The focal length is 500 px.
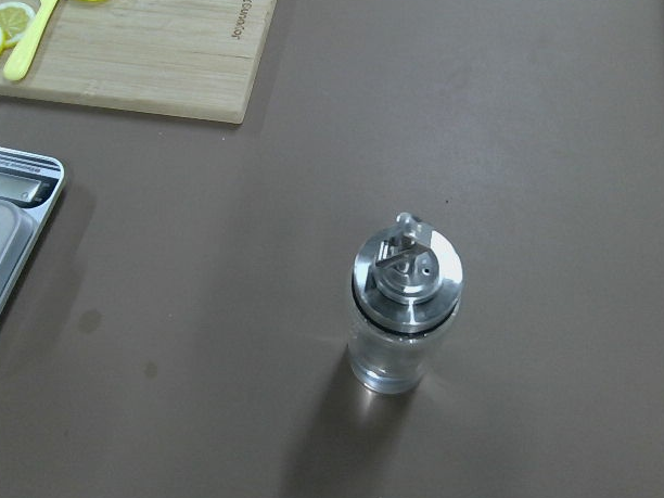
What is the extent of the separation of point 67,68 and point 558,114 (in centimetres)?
46.1

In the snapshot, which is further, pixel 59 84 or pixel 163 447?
pixel 59 84

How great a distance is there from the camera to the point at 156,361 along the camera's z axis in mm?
384

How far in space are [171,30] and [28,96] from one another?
0.494 ft

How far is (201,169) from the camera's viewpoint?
448 millimetres

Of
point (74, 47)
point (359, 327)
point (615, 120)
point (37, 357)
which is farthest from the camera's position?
point (74, 47)

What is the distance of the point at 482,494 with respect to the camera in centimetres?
34.4

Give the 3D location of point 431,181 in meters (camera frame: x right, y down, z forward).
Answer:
(0.086, -0.059, 0.437)

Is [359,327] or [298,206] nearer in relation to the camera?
[359,327]

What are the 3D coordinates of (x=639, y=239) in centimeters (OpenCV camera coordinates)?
(25.3, -0.8, 41.2)

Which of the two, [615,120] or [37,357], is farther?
[615,120]

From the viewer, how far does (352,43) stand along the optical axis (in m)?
0.499

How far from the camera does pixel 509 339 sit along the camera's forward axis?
384 mm

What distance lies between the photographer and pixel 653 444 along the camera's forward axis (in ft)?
1.158

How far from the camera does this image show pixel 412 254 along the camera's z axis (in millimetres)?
206

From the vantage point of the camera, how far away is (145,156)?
0.455 metres

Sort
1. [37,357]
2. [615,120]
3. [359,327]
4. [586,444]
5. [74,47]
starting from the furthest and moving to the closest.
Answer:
[74,47], [615,120], [37,357], [586,444], [359,327]

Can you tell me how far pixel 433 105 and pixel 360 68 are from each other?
81 millimetres

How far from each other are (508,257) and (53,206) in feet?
1.279

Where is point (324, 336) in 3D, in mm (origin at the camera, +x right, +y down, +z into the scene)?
(-5, 68, 388)

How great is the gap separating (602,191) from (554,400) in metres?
0.185

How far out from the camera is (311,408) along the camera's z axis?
0.368 metres

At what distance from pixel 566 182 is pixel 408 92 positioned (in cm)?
16.4
